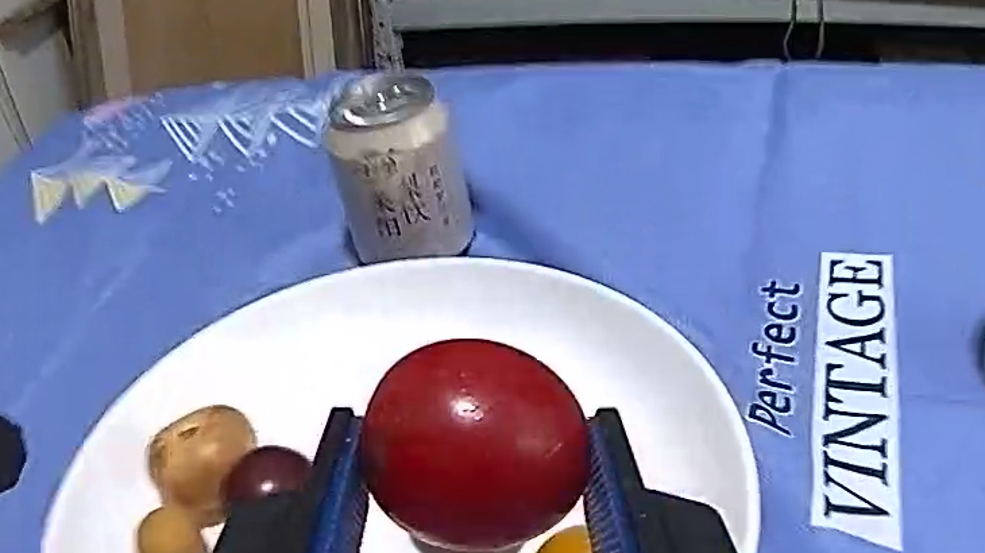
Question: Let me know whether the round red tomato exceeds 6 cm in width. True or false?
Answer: False

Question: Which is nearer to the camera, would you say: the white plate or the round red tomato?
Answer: The round red tomato

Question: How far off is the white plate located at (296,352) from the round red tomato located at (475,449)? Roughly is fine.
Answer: 27 cm

